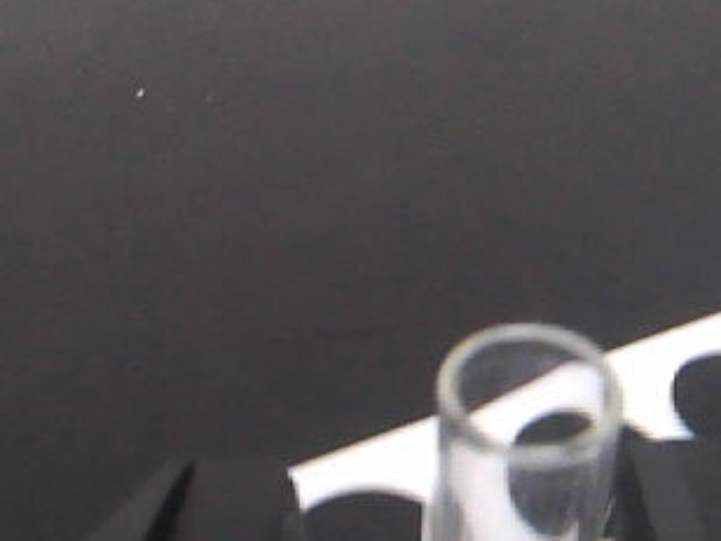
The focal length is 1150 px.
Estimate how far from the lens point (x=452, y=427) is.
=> 96 mm.
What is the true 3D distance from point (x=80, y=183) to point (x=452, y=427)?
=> 312 mm.
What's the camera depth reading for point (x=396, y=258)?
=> 358 mm.
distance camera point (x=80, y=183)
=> 389 mm.
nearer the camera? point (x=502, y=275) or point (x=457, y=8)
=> Point (x=502, y=275).
